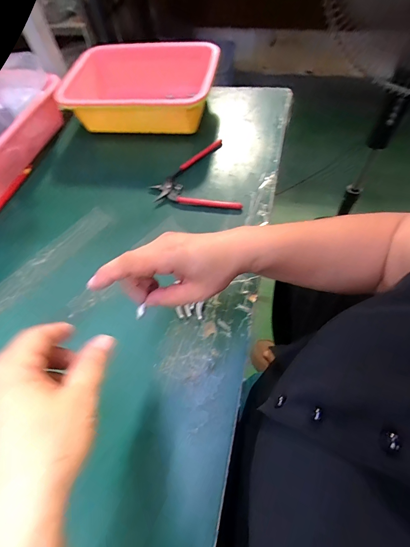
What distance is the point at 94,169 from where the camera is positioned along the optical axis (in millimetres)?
490

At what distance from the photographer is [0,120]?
45.9 cm

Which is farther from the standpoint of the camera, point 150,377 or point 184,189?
point 184,189

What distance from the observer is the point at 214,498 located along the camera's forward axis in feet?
0.89

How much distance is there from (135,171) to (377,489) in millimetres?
477

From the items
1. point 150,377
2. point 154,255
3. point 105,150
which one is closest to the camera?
point 154,255

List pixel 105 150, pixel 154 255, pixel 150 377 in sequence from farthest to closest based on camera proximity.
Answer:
1. pixel 105 150
2. pixel 150 377
3. pixel 154 255

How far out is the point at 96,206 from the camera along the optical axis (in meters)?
0.46

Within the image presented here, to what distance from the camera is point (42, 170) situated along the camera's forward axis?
52.1 centimetres

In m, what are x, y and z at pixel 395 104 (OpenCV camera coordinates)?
(0.407, -0.360, 0.619)

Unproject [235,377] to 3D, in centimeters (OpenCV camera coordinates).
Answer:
(3.4, 11.4, 32.0)

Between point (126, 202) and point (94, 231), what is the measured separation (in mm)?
67

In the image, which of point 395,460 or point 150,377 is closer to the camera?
point 395,460

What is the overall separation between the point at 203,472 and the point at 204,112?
51.8 cm

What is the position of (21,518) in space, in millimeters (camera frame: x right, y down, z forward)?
(-84, 112, 133)

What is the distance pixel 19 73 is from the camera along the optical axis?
47.3 centimetres

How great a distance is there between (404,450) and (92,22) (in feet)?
5.86

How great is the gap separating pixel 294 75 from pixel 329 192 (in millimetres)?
1001

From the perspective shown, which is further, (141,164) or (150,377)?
(141,164)

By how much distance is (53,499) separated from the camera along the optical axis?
0.14 metres

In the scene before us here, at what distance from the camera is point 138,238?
437mm

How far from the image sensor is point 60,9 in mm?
1322

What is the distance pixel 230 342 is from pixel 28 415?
222mm
